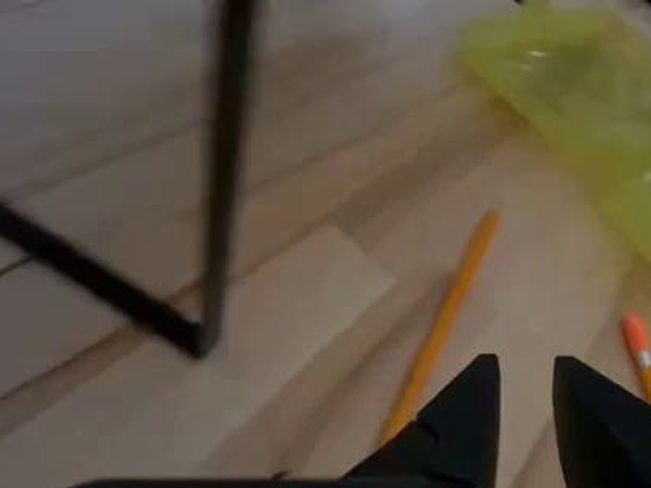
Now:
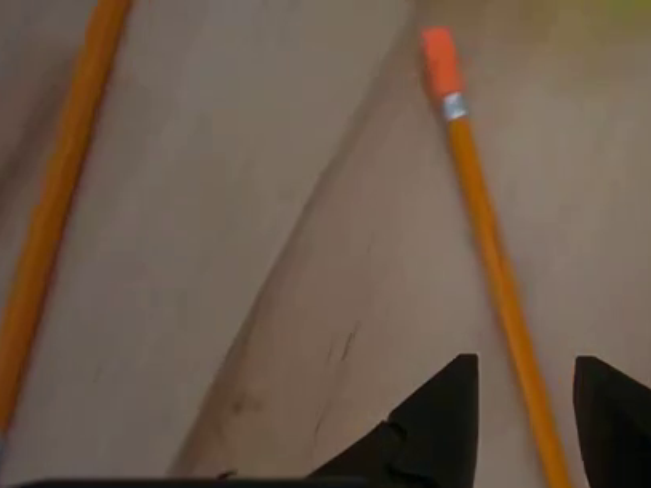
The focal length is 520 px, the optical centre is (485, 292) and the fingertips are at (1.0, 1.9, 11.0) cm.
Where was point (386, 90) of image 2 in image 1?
[603, 340]
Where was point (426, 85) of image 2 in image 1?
[626, 343]
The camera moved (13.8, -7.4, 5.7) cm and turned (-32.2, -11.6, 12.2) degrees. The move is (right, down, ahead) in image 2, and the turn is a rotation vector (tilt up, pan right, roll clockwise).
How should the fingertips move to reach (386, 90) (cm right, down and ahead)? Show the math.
Match in image 1: (603, 340)
Lens distortion: small
Without the rotation = (603, 340) rotated by (32.2, 11.6, -12.2) degrees = (722, -27)
Parallax in x = 722 − 386 = 336 px
Pixels from centre = 722 − 485 = 237 px
Depth = (focal length × move right − pixels from centre × move ahead) / parallax = (520 × 13.8 − 237 × 5.7) / 336 = (7176 − 1350.9) / 336 = 5825.1 / 336 = 17.3 cm
Right of the camera = (x − centre x) × depth / focal length = (386 − 485) × 17.3 / 520 = -3.3 cm
Down from the camera = (y − centre y) × depth / focal length = (90 − 292) × 17.3 / 520 = -6.7 cm
Offset = (right, down, depth) − fingertips = (-3.3, -6.7, 17.3) − (1.0, 1.9, 11.0) = (-4.3, -8.6, 6.3) cm
Between the fingers? no
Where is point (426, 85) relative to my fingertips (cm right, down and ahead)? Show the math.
Match in image 1: (626, 343)
Lens distortion: small
Without the rotation = (626, 343) rotated by (32.2, 11.6, -12.2) degrees = (752, -32)
Parallax in x = 752 − 426 = 326 px
Pixels from centre = 752 − 485 = 267 px
Depth = (focal length × move right − pixels from centre × move ahead) / parallax = (520 × 13.8 − 267 × 5.7) / 326 = (7176 − 1521.9) / 326 = 5654.1 / 326 = 17.3 cm
Right of the camera = (x − centre x) × depth / focal length = (426 − 485) × 17.3 / 520 = -2.0 cm
Down from the camera = (y − centre y) × depth / focal length = (85 − 292) × 17.3 / 520 = -6.9 cm
Offset = (right, down, depth) − fingertips = (-2.0, -6.9, 17.3) − (1.0, 1.9, 11.0) = (-3.0, -8.8, 6.3) cm
Between the fingers? no
